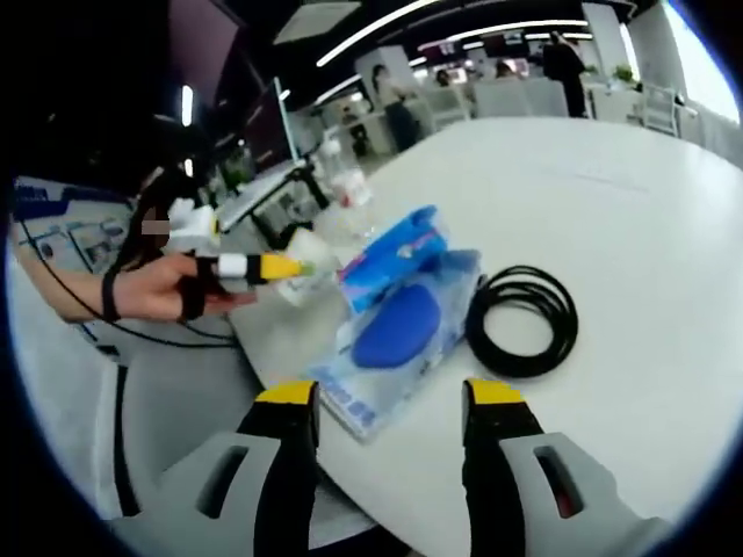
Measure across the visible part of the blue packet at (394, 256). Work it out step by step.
Actual size ~ 13.0 cm
Endpoints: (343, 295), (438, 224)
Apparent size = sqrt((438 - 343)**2 + (295 - 224)**2) = 119 px
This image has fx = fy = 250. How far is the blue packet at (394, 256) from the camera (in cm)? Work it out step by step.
Distance = focal length * actual size / apparent size = 250 * 13.0 / 119 = 27.3 cm
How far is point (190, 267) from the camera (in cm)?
21.7
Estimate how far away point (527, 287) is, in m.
0.211
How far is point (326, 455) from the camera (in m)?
0.171
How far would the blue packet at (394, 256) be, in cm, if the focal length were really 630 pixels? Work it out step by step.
Distance = focal length * actual size / apparent size = 630 * 13.0 / 119 = 68.8 cm
